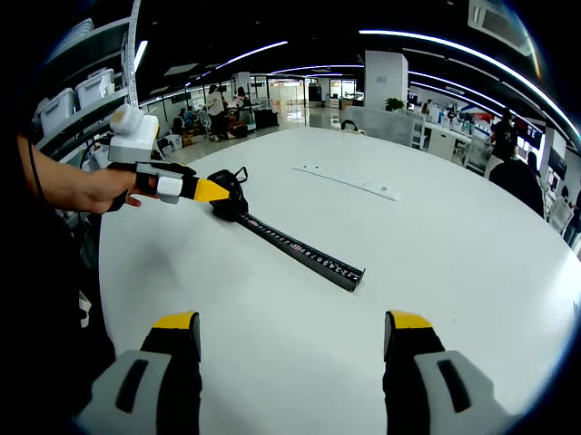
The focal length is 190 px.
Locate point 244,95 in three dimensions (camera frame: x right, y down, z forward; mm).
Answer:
(-1451, -3775, 4588)

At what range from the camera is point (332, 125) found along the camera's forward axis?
177.27 inches

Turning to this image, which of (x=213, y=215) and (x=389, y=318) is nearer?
(x=389, y=318)

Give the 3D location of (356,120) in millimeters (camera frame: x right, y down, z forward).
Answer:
(363, -608, 962)

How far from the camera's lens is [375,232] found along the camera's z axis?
305 mm

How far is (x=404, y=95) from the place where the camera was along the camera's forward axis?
355.7cm

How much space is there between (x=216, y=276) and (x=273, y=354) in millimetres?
136

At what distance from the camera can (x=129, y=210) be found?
424 mm

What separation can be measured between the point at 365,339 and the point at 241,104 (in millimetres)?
5521

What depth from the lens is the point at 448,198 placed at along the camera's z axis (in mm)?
389

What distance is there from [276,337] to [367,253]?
6.90 inches

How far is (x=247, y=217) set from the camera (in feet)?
1.131

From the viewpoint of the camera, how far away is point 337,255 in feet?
0.892

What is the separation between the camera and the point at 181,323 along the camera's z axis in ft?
0.269

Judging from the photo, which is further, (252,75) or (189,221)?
(252,75)

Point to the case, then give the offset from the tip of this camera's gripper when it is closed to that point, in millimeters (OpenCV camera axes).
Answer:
(239,207), offset (-104, -92, 212)

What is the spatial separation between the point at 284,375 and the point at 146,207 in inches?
21.03
